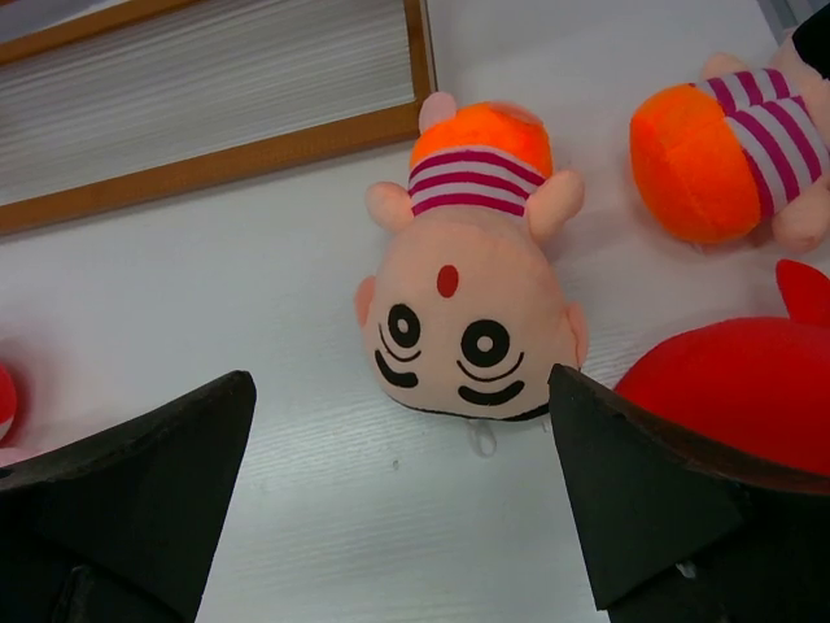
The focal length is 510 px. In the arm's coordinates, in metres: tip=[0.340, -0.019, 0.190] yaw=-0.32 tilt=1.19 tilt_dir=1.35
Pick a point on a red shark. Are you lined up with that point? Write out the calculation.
Red shark: pixel (733, 390)
Where the gripper would land if lowered vertically: (464, 419)
Offset right in the picture ≈ 0.120 m
Offset up in the picture ≈ 0.008 m
Picture right, in the arm's axes = (cos(yaw), sin(yaw)) = (cos(-0.32), sin(-0.32)) = (0.949, -0.315)
Picture up, in the arm's axes = (-sin(yaw), cos(yaw)) = (0.315, 0.949)
Move = offset right × picture right + offset up × picture up = 0.120 × (0.949, -0.315) + 0.008 × (0.315, 0.949) = (0.116, -0.030) m
Target = tip + move = (0.340, -0.019) + (0.116, -0.030) = (0.456, -0.049) m
Length of the move = √(0.116² + (-0.030)²) = 0.120 m
Lined up (within 0.02 m)? 0.120 ≥ 0.02, so no
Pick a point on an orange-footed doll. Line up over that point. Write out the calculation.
Orange-footed doll: pixel (468, 318)
Where the gripper would land if lowered vertically: (464, 419)
Offset right in the picture ≈ 0.009 m
Offset up in the picture ≈ 0.040 m
Picture right, in the arm's axes = (cos(yaw), sin(yaw)) = (cos(-0.32), sin(-0.32)) = (0.949, -0.315)
Picture up, in the arm's axes = (-sin(yaw), cos(yaw)) = (0.315, 0.949)
Move = offset right × picture right + offset up × picture up = 0.009 × (0.949, -0.315) + 0.040 × (0.315, 0.949) = (0.021, 0.035) m
Target = tip + move = (0.340, -0.019) + (0.021, 0.035) = (0.361, 0.016) m
Length of the move = √(0.021² + 0.035²) = 0.041 m
Already lined up (within 0.02 m)? 0.041 ≥ 0.02, so no
